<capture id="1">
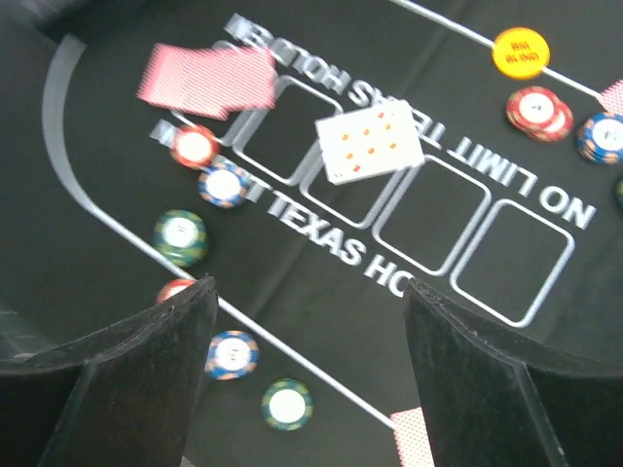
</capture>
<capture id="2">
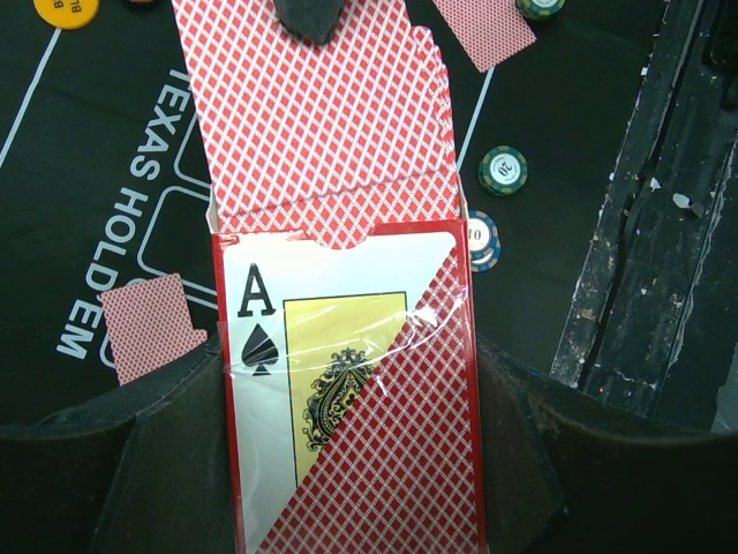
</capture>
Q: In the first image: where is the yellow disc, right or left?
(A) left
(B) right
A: B
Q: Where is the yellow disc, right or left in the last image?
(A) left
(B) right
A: A
